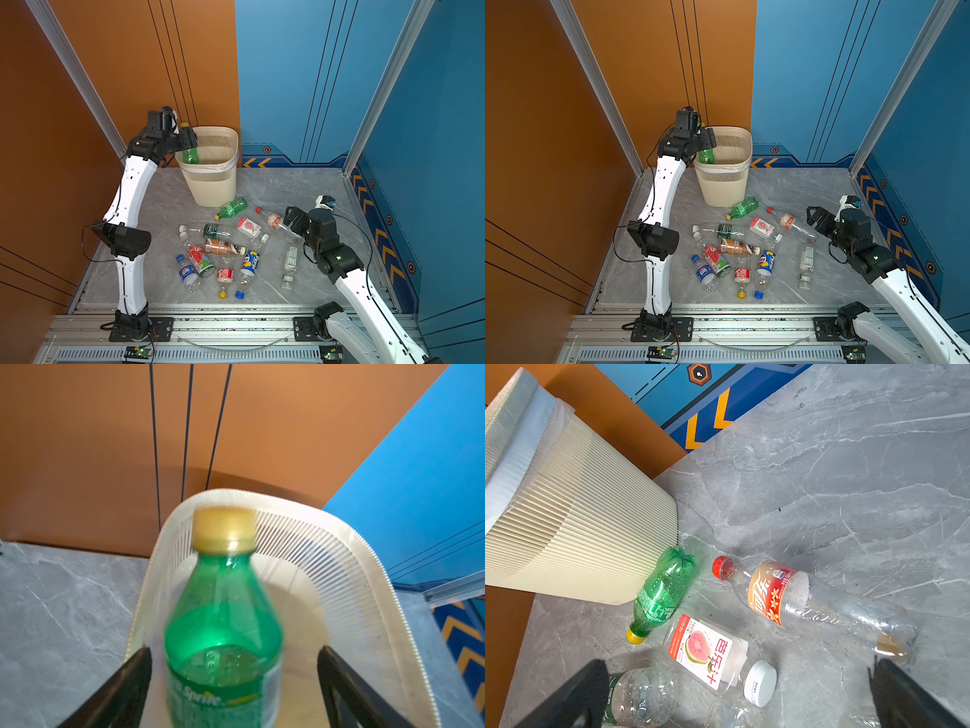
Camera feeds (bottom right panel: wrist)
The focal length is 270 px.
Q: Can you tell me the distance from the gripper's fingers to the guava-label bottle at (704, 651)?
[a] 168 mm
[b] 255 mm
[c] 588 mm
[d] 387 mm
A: b
